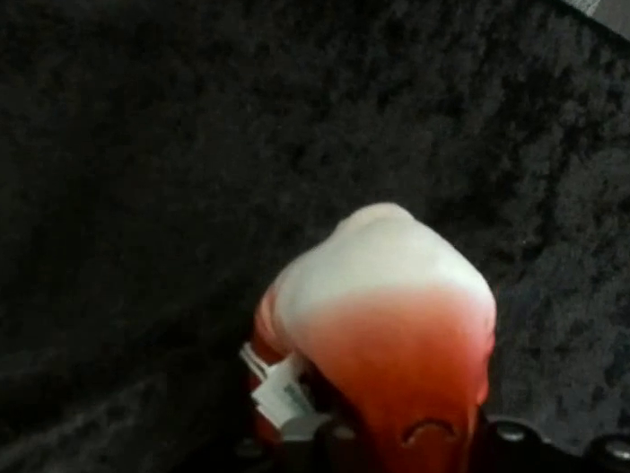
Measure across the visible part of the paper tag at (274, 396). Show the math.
Real span ~ 1.1 cm
Edge pixels: (258, 404), (301, 384)
Apparent span = sqrt((301 - 258)**2 + (404 - 384)**2) = 47 px
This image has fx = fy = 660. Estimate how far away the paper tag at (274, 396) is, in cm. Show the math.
Distance from the camera = focal length * real span / apparent span = 660 * 1.1 / 47 = 15.4 cm
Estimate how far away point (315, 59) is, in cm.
19.4
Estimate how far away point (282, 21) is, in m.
0.189
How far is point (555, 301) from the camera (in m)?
0.229
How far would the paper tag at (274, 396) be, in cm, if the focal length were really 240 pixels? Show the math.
Distance from the camera = focal length * real span / apparent span = 240 * 1.1 / 47 = 5.6 cm
